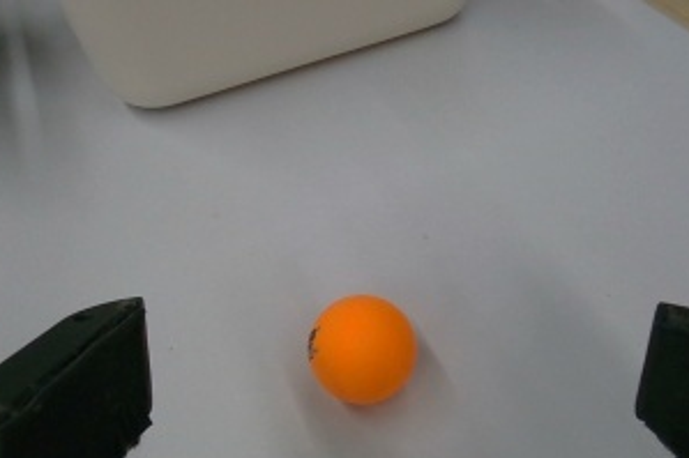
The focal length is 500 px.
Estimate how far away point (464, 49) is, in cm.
31.2
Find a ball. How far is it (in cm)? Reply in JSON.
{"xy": [365, 348], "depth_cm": 16.6}
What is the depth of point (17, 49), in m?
0.331
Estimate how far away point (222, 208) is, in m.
0.249
